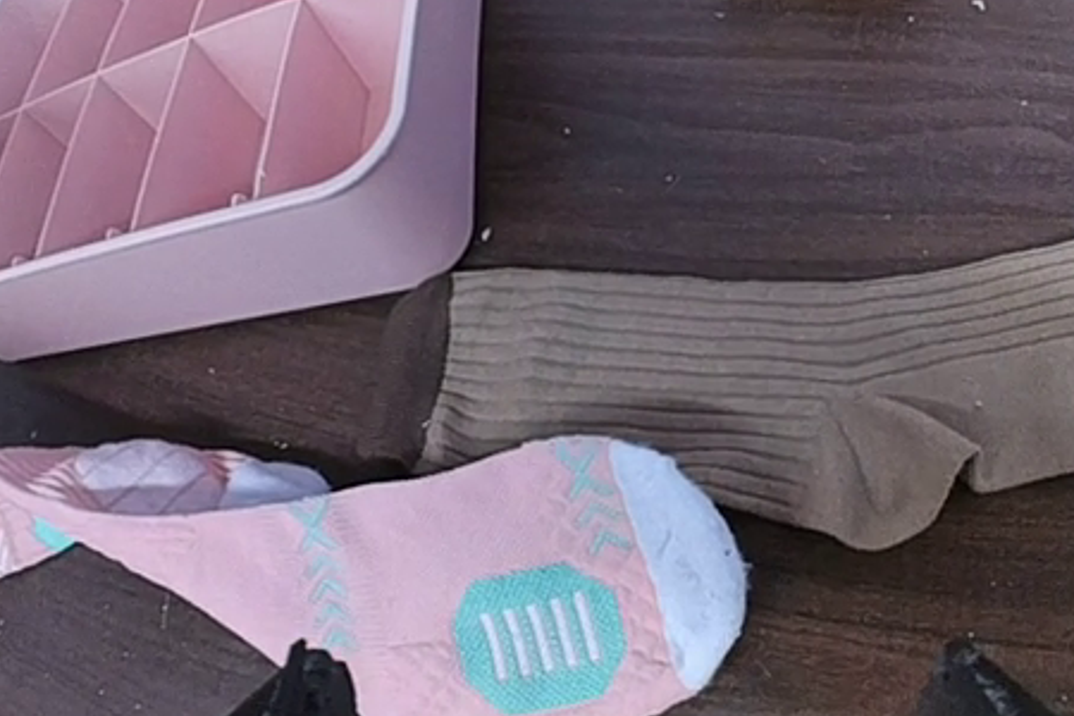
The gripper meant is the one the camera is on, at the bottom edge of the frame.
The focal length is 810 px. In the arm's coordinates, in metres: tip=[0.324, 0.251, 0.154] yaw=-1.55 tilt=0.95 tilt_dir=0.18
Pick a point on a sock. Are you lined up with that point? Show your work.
Sock: pixel (829, 406)
Where the gripper would land, going straight down: (748, 687)
Offset right in the image: about 0.031 m
Offset up in the image: about 0.082 m
Image right, in the arm's axes = (cos(yaw), sin(yaw)) = (cos(-1.55), sin(-1.55)) = (0.021, -1.000)
Image up, in the arm's axes = (-sin(yaw), cos(yaw)) = (1.000, 0.021)
Move = offset right * image right + offset up * image up = 0.031 * (0.021, -1.000) + 0.082 * (1.000, 0.021) = (0.083, -0.029) m
Target = tip + move = (0.324, 0.251) + (0.083, -0.029) = (0.407, 0.222) m
Length of the move = sqrt(0.083^2 + (-0.029)^2) = 0.088 m
Lined up (within 0.02 m)? 0.088 >= 0.02, so no
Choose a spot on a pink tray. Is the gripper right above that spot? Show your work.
Pink tray: pixel (208, 115)
Where the gripper would land, going straight down: (748, 687)
Offset right in the image: about -0.206 m
Offset up in the image: about 0.218 m
Image right, in the arm's axes = (cos(yaw), sin(yaw)) = (cos(-1.55), sin(-1.55)) = (0.021, -1.000)
Image up, in the arm's axes = (-sin(yaw), cos(yaw)) = (1.000, 0.021)
Move = offset right * image right + offset up * image up = -0.206 * (0.021, -1.000) + 0.218 * (1.000, 0.021) = (0.214, 0.211) m
Target = tip + move = (0.324, 0.251) + (0.214, 0.211) = (0.538, 0.462) m
Length of the move = sqrt(0.214^2 + 0.211^2) = 0.301 m
Lined up (within 0.02 m)? 0.301 >= 0.02, so no
